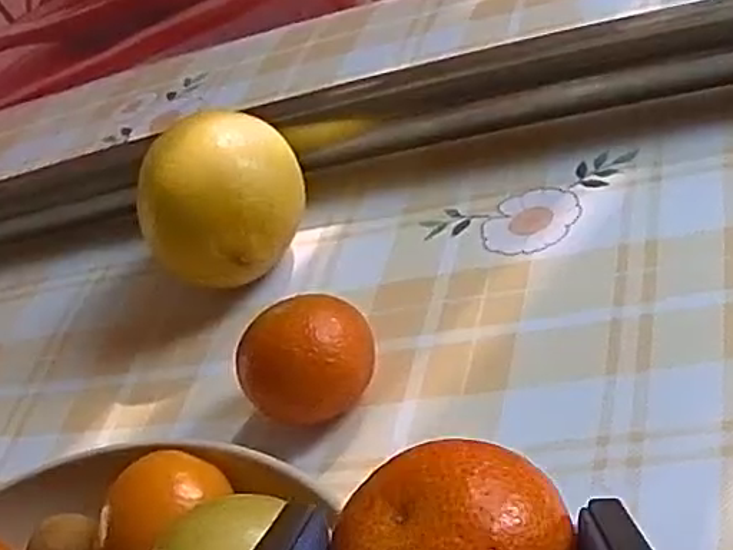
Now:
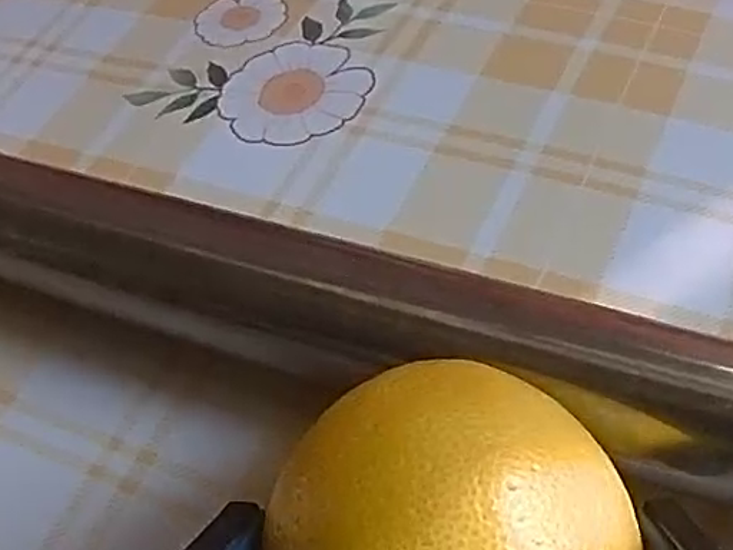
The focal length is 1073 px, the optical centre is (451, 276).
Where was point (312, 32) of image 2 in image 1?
[173, 96]
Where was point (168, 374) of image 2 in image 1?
[117, 235]
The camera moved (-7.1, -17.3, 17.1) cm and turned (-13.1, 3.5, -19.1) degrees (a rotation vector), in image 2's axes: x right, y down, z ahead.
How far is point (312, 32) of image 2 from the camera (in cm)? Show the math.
In image 1: (173, 96)
Lens distortion: too large to triangulate
Depth ≈ 28.5 cm
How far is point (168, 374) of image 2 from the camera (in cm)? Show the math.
In image 1: (117, 235)
Lens distortion: too large to triangulate
Depth ≈ 21.4 cm
